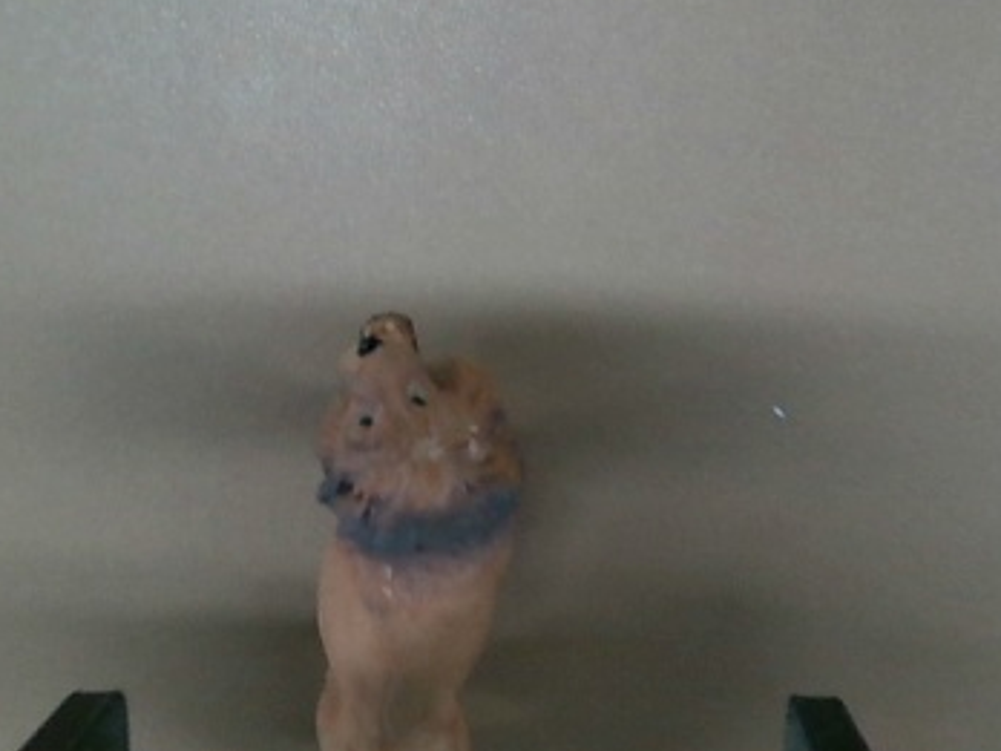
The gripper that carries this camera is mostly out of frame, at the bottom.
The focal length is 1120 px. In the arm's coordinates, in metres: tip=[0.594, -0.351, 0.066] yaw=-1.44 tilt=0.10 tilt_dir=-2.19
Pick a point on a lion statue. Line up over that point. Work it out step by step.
Lion statue: pixel (418, 591)
Going straight down, the gripper lands at: (458, 642)
Error right in the image ≈ -0.006 m
Error up in the image ≈ 0.012 m
Image right, in the arm's axes = (cos(yaw), sin(yaw)) = (cos(-1.44), sin(-1.44)) = (0.130, -0.991)
Image up, in the arm's axes = (-sin(yaw), cos(yaw)) = (0.991, 0.130)
Move = error right × image right + error up × image up = -0.006 × (0.130, -0.991) + 0.012 × (0.991, 0.130) = (0.011, 0.008) m
Goal = tip + move = (0.594, -0.351) + (0.011, 0.008) = (0.605, -0.343) m
Length of the move = √(0.011² + 0.008²) = 0.014 m
Lined up already (within 0.02 m)? 0.014 < 0.02, so yes
